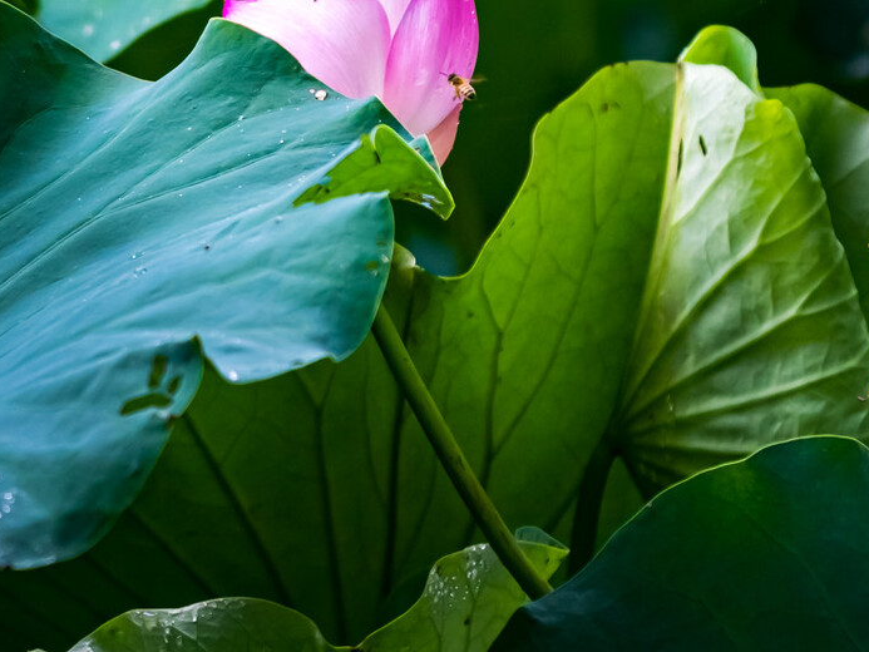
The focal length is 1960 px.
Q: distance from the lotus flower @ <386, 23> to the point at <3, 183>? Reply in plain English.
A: The lotus flower @ <386, 23> and the point at <3, 183> are 0.159 metres apart.
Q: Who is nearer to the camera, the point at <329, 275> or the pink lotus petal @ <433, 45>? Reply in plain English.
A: From the camera's viewpoint, the closer of the point at <329, 275> and the pink lotus petal @ <433, 45> is the point at <329, 275>.
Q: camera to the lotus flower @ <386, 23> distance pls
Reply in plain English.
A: The distance from the camera to the lotus flower @ <386, 23> is 0.754 metres.
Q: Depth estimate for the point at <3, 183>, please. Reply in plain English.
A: The camera is separated from the point at <3, 183> by 0.751 metres.
